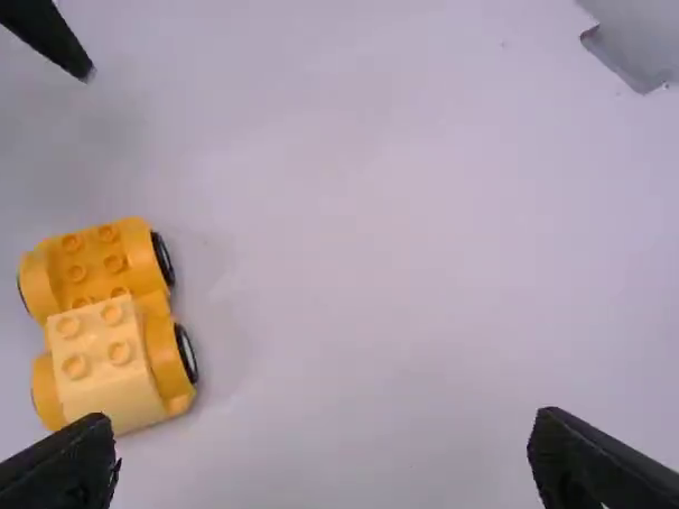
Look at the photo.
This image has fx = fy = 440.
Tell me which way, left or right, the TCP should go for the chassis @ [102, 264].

left

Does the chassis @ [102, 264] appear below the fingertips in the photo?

no

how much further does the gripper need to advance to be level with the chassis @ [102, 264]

approximately 10.6 cm

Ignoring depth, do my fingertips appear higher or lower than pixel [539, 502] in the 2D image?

higher

